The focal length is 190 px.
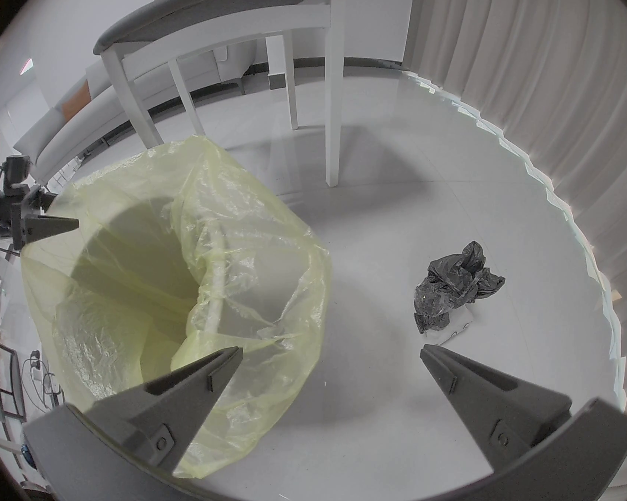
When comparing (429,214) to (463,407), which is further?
(429,214)

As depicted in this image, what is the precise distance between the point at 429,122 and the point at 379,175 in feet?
1.878

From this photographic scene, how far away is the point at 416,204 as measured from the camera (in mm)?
448

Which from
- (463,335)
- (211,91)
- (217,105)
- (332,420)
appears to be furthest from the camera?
(211,91)

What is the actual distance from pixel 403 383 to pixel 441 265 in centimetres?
20.7

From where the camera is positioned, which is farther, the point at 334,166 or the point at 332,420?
the point at 334,166

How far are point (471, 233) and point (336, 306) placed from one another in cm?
39.1

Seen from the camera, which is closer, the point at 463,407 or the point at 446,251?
the point at 463,407

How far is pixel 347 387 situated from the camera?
0.870ft

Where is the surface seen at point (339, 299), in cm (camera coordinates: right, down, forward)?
(4.7, 9.0, 34.2)

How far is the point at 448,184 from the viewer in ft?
1.593

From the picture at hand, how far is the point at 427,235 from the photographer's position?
398 mm

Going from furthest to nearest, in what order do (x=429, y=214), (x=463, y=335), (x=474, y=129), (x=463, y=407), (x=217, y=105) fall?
(x=217, y=105), (x=474, y=129), (x=429, y=214), (x=463, y=335), (x=463, y=407)

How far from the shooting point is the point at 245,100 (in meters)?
0.935

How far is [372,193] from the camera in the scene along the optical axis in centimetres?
47.0

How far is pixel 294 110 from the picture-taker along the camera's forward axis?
61.2 cm

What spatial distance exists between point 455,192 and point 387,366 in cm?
50.8

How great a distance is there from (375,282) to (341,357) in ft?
0.499

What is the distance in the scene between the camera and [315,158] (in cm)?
56.1

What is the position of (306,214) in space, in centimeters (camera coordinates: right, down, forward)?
(-1.6, -8.5, 44.7)

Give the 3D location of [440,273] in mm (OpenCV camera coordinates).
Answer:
(166, 31, 220)

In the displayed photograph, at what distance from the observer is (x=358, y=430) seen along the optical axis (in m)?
0.228

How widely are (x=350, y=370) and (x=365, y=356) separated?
0.035 metres
